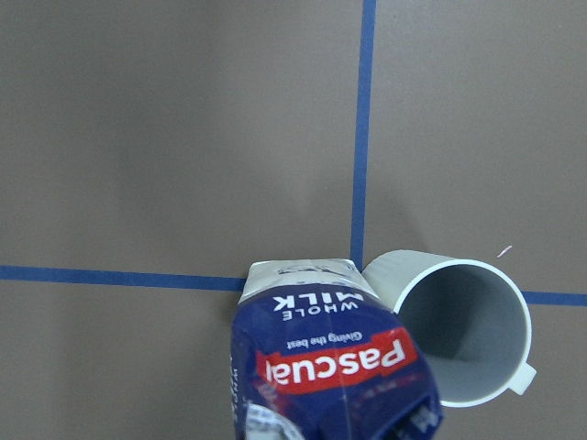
<question>Is a carton in the frame? Write 1 for yes and 0 for no.</question>
<answer>1</answer>
<question>What's the depth of the cup in this frame?</question>
<answer>approximately 0.310 m</answer>
<question>What depth would a depth sensor at the camera report for point <546, 115>?</question>
<answer>approximately 0.343 m</answer>
<question>distance from camera to point <363, 91>?</question>
<answer>approximately 0.327 m</answer>
